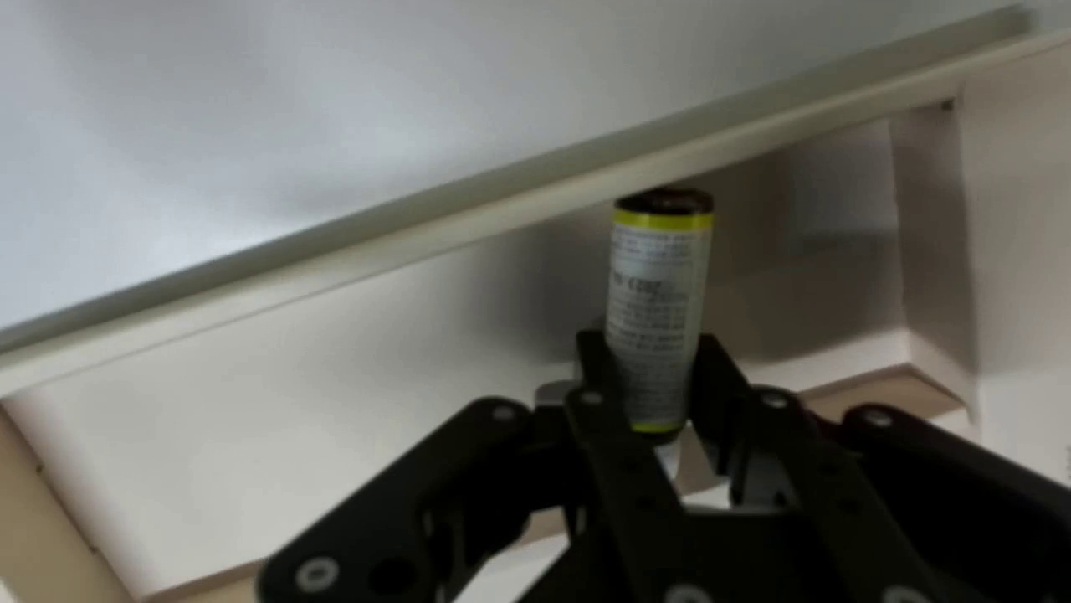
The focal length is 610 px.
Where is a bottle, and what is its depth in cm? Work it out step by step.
Pixel: (657, 284)
Edge pixels: (607, 306), (701, 315)
Span in the image = √((701 - 607)² + (315 - 306)²) = 94 px
Physical span ≈ 2.3 cm
Distance from the camera = focal length · physical span / span in the image = 610 · 2.3 / 94 = 14.9 cm
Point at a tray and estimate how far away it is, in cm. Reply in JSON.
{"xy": [469, 220], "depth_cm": 14.5}
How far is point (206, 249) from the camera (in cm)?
15.8
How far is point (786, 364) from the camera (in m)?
0.19
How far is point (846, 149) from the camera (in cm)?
16.8
